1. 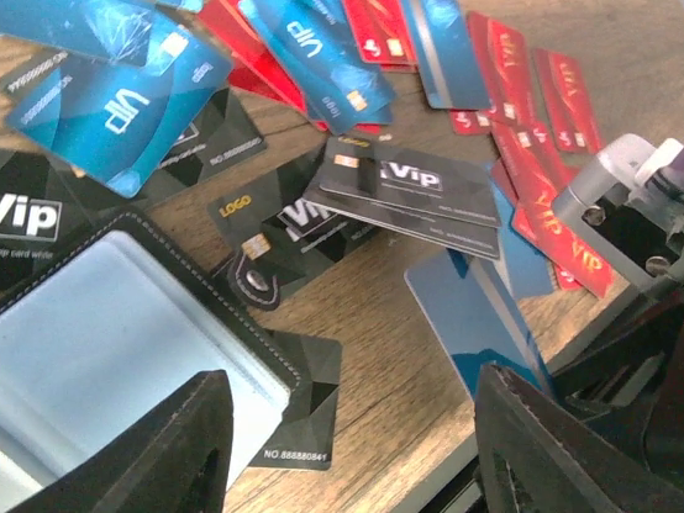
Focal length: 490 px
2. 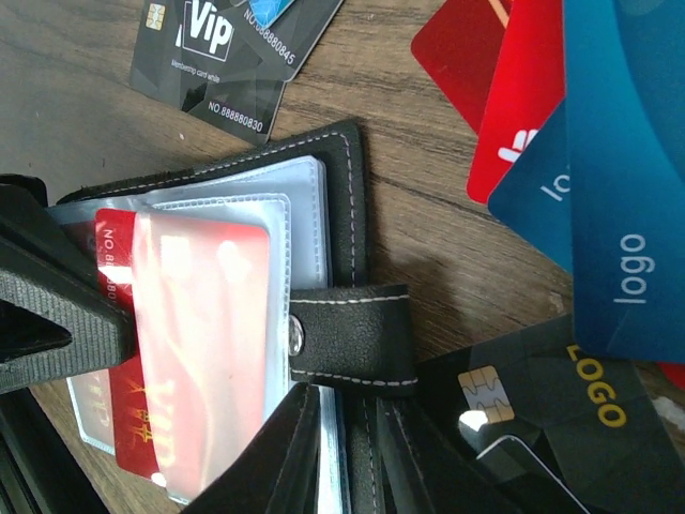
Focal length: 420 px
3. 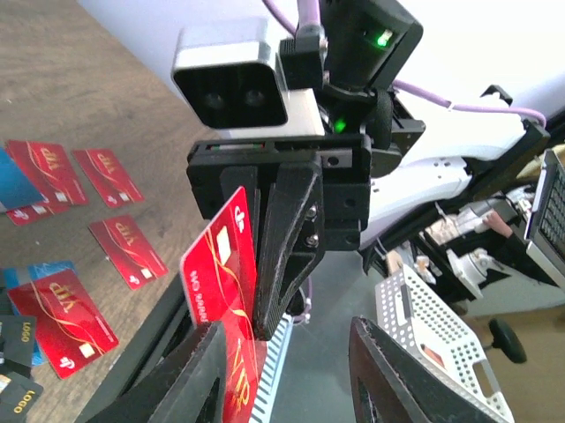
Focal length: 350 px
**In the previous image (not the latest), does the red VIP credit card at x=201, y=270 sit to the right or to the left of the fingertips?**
left

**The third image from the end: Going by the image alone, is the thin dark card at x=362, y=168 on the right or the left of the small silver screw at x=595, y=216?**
left

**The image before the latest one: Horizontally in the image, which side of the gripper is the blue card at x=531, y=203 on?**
right

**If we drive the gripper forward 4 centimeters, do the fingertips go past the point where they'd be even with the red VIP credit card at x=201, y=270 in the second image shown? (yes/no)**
yes

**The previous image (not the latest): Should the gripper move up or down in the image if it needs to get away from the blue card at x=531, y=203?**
down

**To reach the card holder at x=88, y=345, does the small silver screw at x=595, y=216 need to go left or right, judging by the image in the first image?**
left

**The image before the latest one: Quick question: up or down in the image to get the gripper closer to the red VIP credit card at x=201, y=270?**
up

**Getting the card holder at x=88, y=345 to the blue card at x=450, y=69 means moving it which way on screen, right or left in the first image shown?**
right

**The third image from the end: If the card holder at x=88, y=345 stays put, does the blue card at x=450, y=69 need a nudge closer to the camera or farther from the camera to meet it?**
closer

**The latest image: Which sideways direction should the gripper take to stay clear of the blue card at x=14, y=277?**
right

